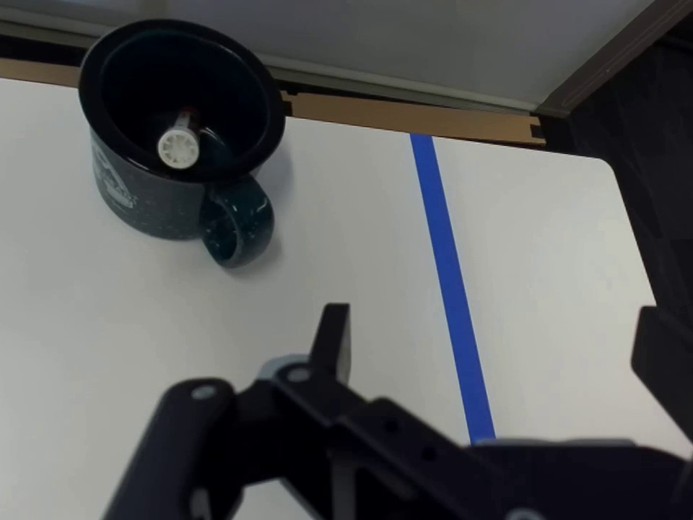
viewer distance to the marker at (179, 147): 0.267 meters
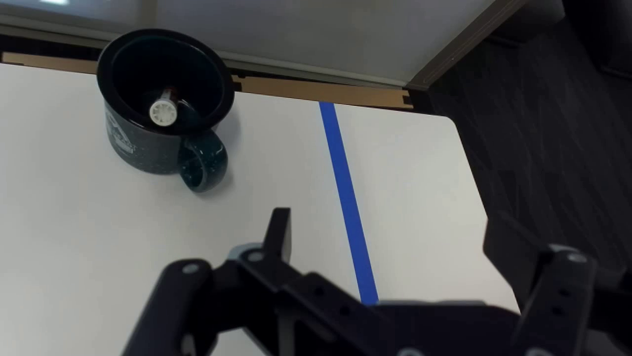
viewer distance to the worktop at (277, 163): 0.420 meters
